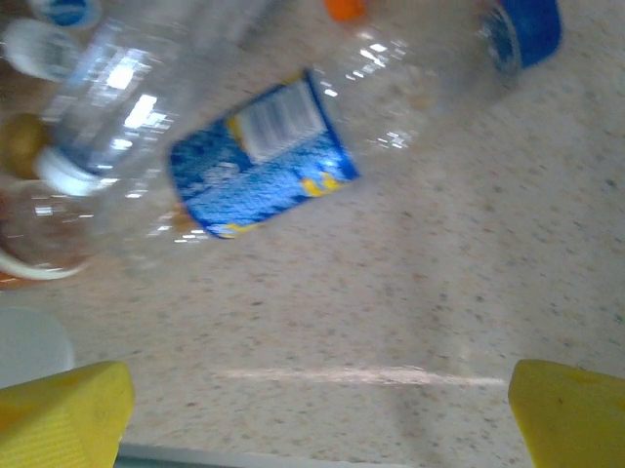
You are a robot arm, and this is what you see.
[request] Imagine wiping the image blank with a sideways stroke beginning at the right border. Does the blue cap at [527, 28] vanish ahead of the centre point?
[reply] Yes.
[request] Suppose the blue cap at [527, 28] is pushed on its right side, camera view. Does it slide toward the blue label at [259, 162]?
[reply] Yes.
